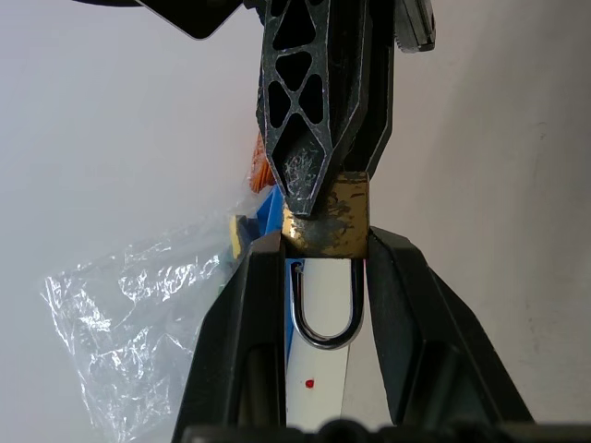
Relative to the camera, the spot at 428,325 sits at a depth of 6 cm.
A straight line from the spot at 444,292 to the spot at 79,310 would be 59 cm long.
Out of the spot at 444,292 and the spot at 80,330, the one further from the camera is the spot at 80,330.
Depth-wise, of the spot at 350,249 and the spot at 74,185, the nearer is the spot at 350,249.
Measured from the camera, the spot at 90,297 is 54 cm away.
